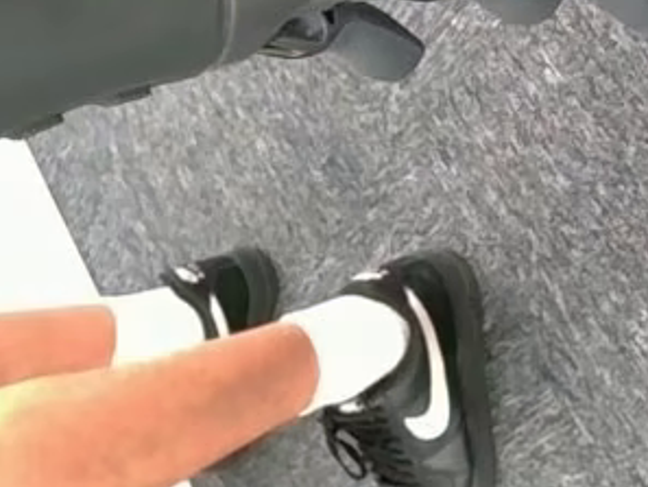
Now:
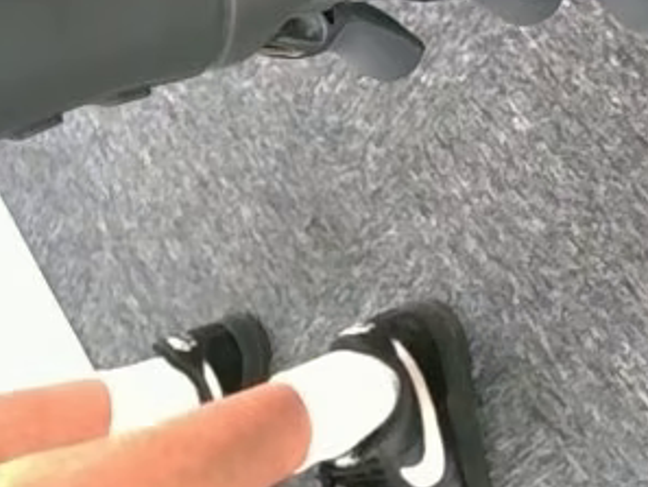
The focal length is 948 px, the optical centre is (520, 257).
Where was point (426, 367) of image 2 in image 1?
[437, 318]
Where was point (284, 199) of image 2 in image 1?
[302, 136]
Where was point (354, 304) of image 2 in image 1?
[366, 248]
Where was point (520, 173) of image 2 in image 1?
[548, 127]
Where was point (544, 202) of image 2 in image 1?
[570, 158]
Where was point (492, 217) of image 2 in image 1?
[515, 170]
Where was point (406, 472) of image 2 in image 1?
[410, 422]
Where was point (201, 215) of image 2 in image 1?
[215, 145]
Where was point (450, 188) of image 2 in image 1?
[474, 137]
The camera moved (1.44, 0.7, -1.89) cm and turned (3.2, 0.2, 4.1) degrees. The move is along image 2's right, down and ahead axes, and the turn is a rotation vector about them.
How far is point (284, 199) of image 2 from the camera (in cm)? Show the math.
In image 1: (302, 136)
Lens distortion: small
Without the rotation = (302, 136) rotated by (-3.2, -0.2, -4.1) degrees = (293, 205)
Shift in x = 293 - 284 = 9 px, too small to triangulate
Depth: about 97.5 cm
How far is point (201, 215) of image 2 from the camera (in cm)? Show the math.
In image 1: (215, 145)
Lens distortion: small
Without the rotation = (215, 145) rotated by (-3.2, -0.2, -4.1) degrees = (207, 220)
Shift in x = 207 - 201 = 6 px, too small to triangulate
Depth: about 106.3 cm
